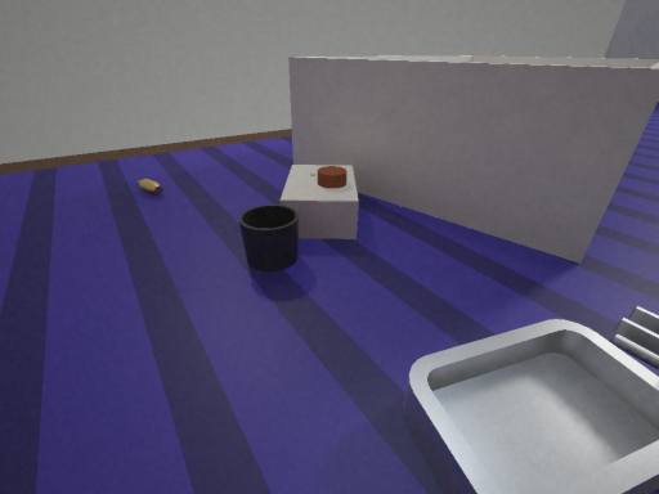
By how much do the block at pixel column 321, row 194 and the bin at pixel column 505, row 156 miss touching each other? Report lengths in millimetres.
13
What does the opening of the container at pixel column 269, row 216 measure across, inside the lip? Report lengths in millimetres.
30
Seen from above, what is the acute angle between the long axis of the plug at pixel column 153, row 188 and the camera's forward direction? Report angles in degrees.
55
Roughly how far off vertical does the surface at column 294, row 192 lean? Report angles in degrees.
90
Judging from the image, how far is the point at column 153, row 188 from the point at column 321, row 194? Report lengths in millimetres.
157
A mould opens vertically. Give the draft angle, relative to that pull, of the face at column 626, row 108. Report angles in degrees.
0
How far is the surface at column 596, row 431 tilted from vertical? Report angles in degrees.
90
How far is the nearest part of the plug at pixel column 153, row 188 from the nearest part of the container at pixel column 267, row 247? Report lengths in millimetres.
131
